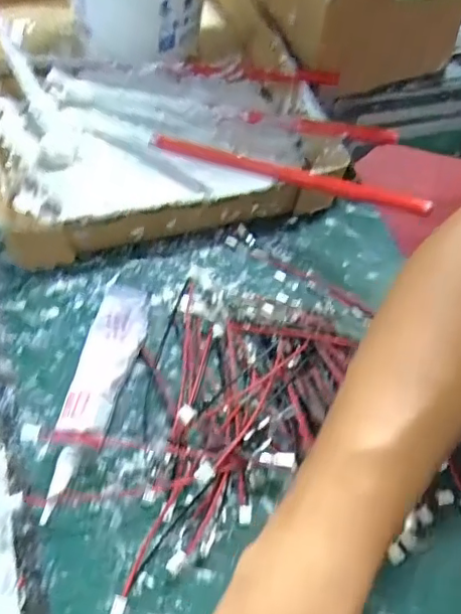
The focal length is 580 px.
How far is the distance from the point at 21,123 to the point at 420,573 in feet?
1.387

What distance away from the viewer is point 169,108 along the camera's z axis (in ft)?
1.516

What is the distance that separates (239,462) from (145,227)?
0.168 meters

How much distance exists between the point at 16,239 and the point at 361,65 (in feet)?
1.573

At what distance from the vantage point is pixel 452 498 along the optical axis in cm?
30.5

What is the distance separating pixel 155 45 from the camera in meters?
0.507

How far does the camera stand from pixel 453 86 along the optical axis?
51.8 cm

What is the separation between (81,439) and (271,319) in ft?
0.417

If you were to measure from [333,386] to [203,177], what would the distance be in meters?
0.192

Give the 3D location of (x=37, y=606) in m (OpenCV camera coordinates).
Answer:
(-0.092, 0.143, 0.278)

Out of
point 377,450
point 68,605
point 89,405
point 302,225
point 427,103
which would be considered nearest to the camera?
point 377,450

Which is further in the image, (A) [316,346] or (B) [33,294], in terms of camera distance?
(B) [33,294]

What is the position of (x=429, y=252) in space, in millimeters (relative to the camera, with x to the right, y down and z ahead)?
(94, -26, 272)

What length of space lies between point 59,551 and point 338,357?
0.181 metres

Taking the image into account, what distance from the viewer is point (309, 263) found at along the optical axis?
15.71 inches

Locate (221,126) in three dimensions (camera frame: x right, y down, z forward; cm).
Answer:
(-0.6, -14.0, 46.3)

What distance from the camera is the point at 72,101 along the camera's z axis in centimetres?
47.9

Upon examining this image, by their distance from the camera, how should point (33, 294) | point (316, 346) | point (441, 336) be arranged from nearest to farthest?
point (441, 336)
point (316, 346)
point (33, 294)

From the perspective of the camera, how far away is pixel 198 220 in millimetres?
400

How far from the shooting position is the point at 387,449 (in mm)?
213

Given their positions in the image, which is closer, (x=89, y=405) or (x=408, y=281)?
(x=408, y=281)

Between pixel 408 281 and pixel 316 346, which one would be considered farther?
pixel 316 346

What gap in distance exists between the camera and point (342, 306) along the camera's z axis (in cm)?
37.6
